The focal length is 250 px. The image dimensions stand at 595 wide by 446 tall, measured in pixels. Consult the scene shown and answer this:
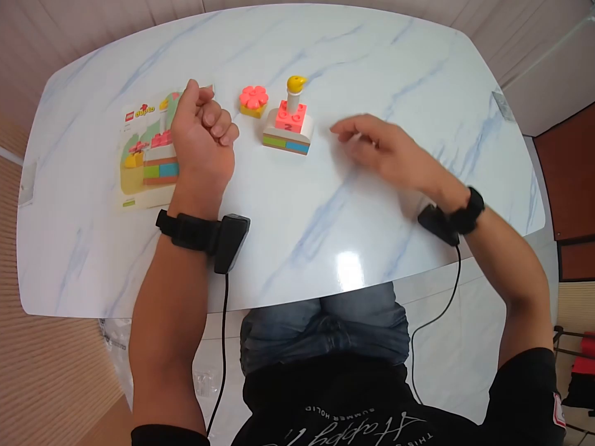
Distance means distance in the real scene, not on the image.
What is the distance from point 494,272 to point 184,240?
0.384 metres

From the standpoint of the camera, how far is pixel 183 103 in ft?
0.757

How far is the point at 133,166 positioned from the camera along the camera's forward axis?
1.053ft

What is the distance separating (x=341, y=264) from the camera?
1.085ft

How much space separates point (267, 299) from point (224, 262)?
0.250 feet

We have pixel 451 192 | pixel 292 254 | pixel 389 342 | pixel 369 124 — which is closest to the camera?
pixel 451 192

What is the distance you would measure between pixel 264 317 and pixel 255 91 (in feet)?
1.237

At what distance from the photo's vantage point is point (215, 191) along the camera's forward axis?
0.275m

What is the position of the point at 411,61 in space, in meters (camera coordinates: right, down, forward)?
(0.242, -0.333, 0.408)

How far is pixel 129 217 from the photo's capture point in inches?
12.40

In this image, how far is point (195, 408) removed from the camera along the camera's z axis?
21.4cm

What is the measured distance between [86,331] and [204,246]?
3.253ft

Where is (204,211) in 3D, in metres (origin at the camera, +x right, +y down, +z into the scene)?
(-0.103, -0.013, 0.268)

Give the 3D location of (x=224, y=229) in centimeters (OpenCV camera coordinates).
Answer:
(-8.2, 0.8, 27.9)

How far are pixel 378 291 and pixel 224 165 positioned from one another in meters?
0.334

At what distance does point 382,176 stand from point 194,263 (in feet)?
0.766

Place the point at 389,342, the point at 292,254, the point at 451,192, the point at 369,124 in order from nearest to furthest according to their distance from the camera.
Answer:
the point at 451,192, the point at 369,124, the point at 292,254, the point at 389,342

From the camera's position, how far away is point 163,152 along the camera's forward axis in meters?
0.328

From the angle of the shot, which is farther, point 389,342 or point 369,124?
point 389,342

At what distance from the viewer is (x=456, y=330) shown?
1.067 metres

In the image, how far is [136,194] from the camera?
1.048ft

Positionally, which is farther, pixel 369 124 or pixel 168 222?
pixel 369 124
